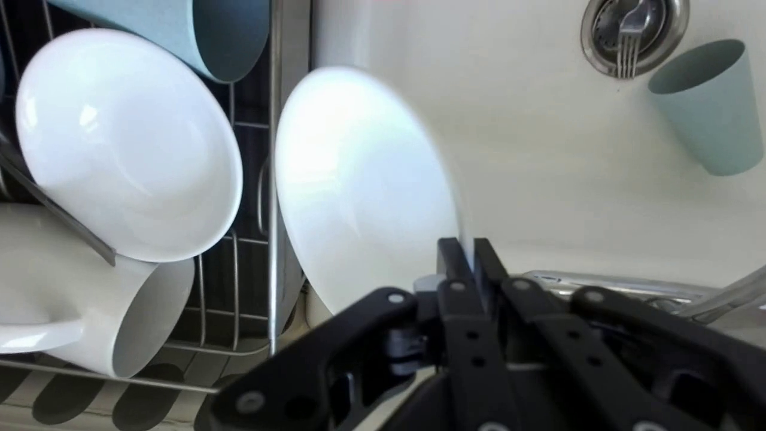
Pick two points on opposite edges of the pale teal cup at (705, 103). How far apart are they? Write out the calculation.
True size: about 14.9 cm
Edges: (693, 49), (722, 175)
Apparent size = sqrt((722 - 693)^2 + (175 - 49)^2) = 129 px
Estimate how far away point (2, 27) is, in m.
0.298
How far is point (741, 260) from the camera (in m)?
0.570
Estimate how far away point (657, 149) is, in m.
0.529
